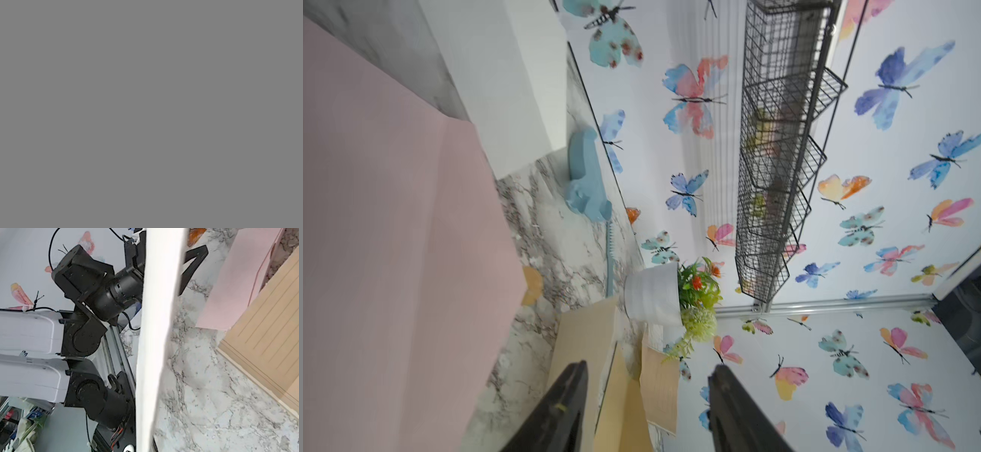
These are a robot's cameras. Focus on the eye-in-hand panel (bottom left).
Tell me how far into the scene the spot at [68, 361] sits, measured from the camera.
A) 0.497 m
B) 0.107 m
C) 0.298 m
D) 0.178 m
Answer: A) 0.497 m
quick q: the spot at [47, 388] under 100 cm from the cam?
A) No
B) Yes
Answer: B) Yes
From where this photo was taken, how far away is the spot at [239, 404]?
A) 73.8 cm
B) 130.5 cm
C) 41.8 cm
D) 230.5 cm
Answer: C) 41.8 cm
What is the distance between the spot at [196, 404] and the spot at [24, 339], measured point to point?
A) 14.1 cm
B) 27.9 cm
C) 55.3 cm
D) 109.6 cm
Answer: B) 27.9 cm
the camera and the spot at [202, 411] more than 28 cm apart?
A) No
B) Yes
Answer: B) Yes
